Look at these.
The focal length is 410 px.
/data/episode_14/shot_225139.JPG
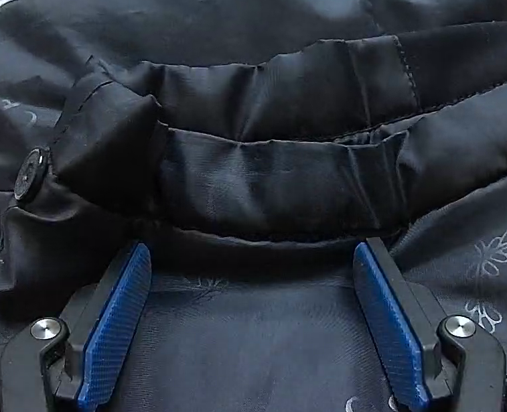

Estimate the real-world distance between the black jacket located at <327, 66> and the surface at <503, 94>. 0.061 m
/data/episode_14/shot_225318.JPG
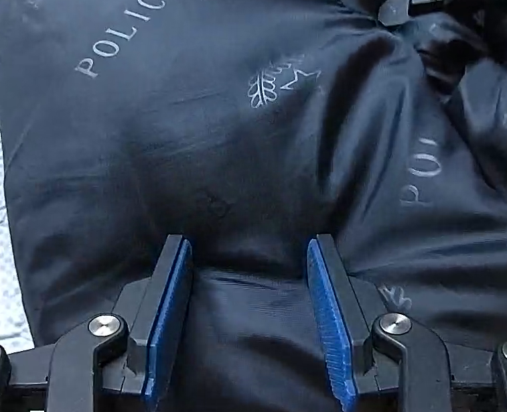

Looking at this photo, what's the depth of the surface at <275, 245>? 0.126 m
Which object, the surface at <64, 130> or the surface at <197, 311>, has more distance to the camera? The surface at <64, 130>
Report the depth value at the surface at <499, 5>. 0.151 m
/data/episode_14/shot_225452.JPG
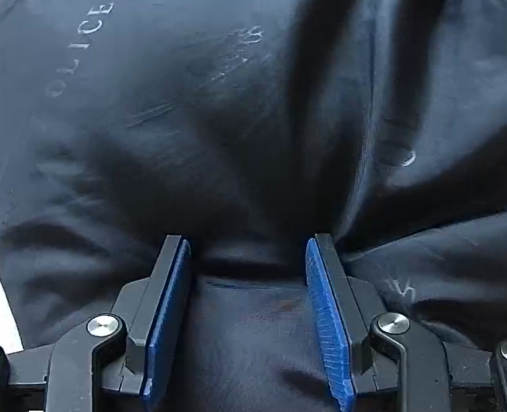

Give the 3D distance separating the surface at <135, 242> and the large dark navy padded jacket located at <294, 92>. 0.065 m
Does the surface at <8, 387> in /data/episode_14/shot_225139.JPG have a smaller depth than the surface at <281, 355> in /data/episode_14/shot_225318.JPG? Yes
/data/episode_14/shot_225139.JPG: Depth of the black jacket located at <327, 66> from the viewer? 0.119 m
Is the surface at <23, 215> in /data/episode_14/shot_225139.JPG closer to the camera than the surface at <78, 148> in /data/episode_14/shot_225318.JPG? Yes
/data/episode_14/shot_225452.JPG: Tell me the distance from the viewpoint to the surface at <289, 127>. 0.116 m
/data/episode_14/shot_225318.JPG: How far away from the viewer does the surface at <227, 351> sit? 0.104 m
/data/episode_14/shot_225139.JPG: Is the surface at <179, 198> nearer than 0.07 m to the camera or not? No
